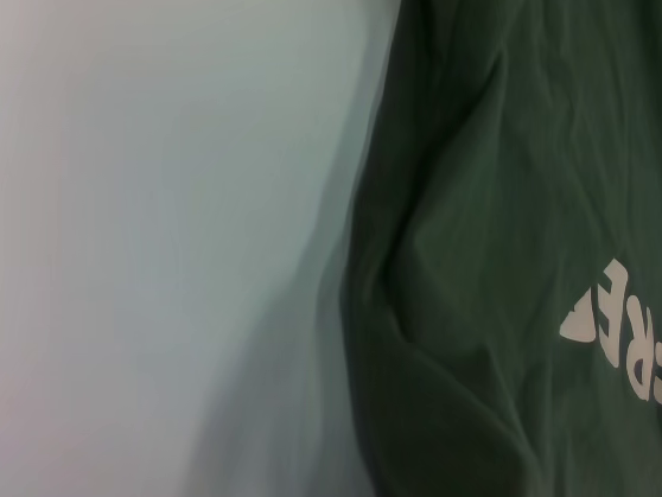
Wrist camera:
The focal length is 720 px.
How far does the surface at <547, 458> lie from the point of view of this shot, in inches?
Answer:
10.8 inches
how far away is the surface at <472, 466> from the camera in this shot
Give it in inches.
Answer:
7.3 inches
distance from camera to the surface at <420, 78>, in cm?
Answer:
23.2 centimetres
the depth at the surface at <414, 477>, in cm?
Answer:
18.8 centimetres
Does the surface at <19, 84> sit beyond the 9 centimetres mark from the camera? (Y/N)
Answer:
Y
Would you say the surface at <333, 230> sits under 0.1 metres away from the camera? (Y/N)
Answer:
N
